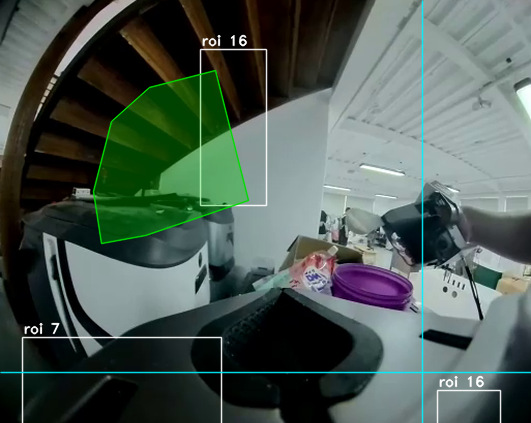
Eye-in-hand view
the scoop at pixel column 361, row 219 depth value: 0.21 metres
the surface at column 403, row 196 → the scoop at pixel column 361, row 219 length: 5.32 metres
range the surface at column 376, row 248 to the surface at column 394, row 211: 5.65 metres
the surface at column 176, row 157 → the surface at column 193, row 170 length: 0.24 metres
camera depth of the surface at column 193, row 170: 1.50 metres
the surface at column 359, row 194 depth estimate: 4.20 metres
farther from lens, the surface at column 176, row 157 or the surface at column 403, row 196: the surface at column 403, row 196
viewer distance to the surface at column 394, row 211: 0.20 metres
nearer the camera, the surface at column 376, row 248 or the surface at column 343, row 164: the surface at column 343, row 164
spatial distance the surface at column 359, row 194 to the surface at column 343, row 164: 1.28 metres
